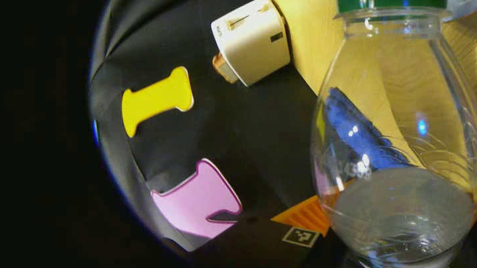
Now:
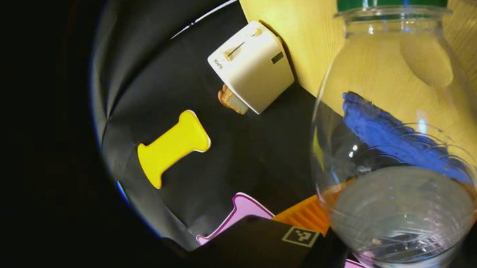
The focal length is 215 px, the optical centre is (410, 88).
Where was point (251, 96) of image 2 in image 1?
[243, 68]
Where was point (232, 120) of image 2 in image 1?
[220, 86]
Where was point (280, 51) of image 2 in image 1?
[280, 31]
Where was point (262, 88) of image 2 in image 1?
[256, 63]
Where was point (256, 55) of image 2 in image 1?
[256, 30]
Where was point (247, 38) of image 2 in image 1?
[253, 12]
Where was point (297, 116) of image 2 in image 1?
[282, 95]
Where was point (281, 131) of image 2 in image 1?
[262, 109]
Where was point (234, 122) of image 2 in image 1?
[221, 89]
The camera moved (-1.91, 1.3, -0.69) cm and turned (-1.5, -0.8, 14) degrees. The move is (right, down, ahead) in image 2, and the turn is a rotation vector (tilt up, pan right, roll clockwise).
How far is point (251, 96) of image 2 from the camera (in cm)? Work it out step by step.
Match in image 1: (243, 68)
Lens distortion: too large to triangulate
Estimated depth ≈ 38.4 cm
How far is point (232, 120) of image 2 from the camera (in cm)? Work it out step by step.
Match in image 1: (220, 86)
Lens distortion: too large to triangulate
Estimated depth ≈ 40.3 cm
